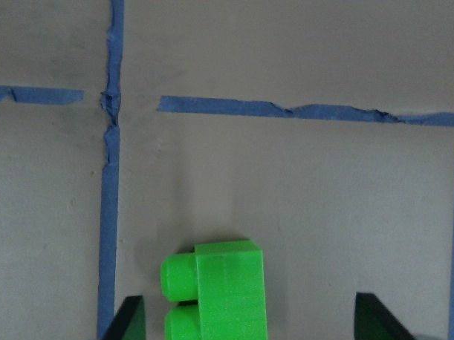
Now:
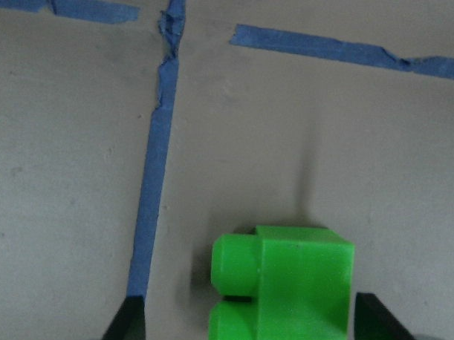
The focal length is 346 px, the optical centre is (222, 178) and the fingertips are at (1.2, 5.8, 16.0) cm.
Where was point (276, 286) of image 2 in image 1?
[210, 288]
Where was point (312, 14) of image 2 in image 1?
[217, 83]
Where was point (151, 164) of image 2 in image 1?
[106, 208]
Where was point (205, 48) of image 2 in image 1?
[139, 116]
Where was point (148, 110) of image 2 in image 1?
[99, 168]
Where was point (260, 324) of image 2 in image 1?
[201, 319]
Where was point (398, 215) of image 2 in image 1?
[300, 223]
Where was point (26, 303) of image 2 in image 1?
[14, 335]
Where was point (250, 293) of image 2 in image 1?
[193, 297]
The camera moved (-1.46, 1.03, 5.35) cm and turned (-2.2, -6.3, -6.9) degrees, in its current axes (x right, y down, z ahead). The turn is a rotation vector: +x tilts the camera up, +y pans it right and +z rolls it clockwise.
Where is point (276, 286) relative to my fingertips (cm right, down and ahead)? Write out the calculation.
In image 1: (210, 288)
Lens distortion: small
Without the rotation = (210, 288) rotated by (2.2, 6.3, 6.9) degrees = (236, 274)
Parallax in x = 236 - 276 = -40 px
Pixels from centre = 236 - 222 = 14 px
Depth = (focal length * move right - pixels from centre * move ahead) / parallax = (346 * (-1.46) - 14 * 5.35) / (-40) = (-505.16 - 74.9) / (-40) = -580.06 / (-40) = 14.5 cm
Right of the camera = (x - centre x) * depth / focal length = (276 - 222) * 14.5 / 346 = 2.3 cm
Down from the camera = (y - centre y) * depth / focal length = (286 - 178) * 14.5 / 346 = 4.5 cm
Offset = (right, down, depth) - fingertips = (2.3, 4.5, 14.5) - (1.2, 5.8, 16.0) = (1.1, -1.3, -1.5) cm
Between the fingers? maybe
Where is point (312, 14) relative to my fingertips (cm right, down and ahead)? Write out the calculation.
In image 1: (217, 83)
Lens distortion: small
Without the rotation = (217, 83) rotated by (2.2, 6.3, 6.9) degrees = (268, 70)
Parallax in y = 70 - 14 = 56 px
Pixels from centre = 70 - 178 = -108 px
Depth = (focal length * move down - pixels from centre * move ahead) / parallax = (346 * 1.03 - (-108) * 5.35) / 56 = (356.38 - (-577.8)) / 56 = 934.18 / 56 = 16.7 cm
Right of the camera = (x - centre x) * depth / focal length = (312 - 222) * 16.7 / 346 = 4.3 cm
Down from the camera = (y - centre y) * depth / focal length = (14 - 178) * 16.7 / 346 = -7.9 cm
Offset = (right, down, depth) - fingertips = (4.3, -7.9, 16.7) - (1.2, 5.8, 16.0) = (3.1, -13.7, 0.7) cm
Between the fingers? no
